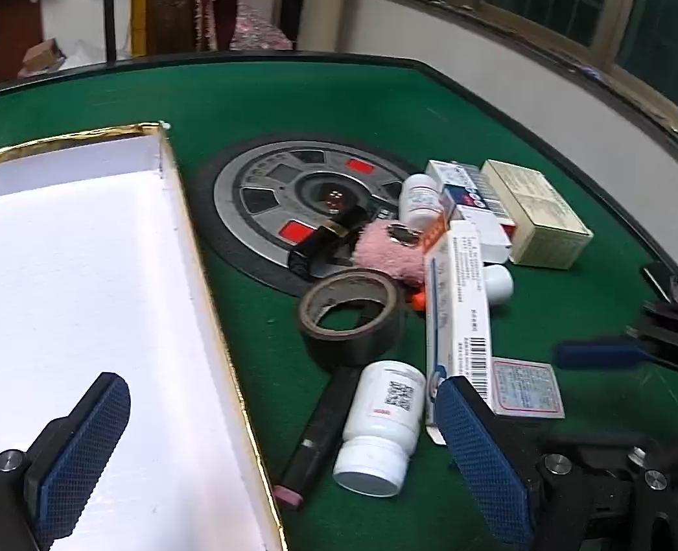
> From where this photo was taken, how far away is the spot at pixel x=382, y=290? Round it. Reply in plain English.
Relative to the camera, the spot at pixel x=382, y=290 sits at a depth of 8 in.
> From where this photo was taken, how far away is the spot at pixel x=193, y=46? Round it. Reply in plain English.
Relative to the camera, the spot at pixel x=193, y=46 sits at a depth of 39 in.
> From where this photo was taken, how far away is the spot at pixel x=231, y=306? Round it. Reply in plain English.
Relative to the camera, the spot at pixel x=231, y=306 sits at a depth of 9 in.
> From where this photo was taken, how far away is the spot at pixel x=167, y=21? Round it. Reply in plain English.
Relative to the camera, the spot at pixel x=167, y=21 sits at a depth of 36 in.
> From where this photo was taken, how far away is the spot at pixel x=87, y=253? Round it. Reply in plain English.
Relative to the camera, the spot at pixel x=87, y=253 sits at a depth of 9 in.
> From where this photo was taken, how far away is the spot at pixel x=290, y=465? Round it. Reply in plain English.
Relative to the camera, the spot at pixel x=290, y=465 sits at a depth of 6 in.
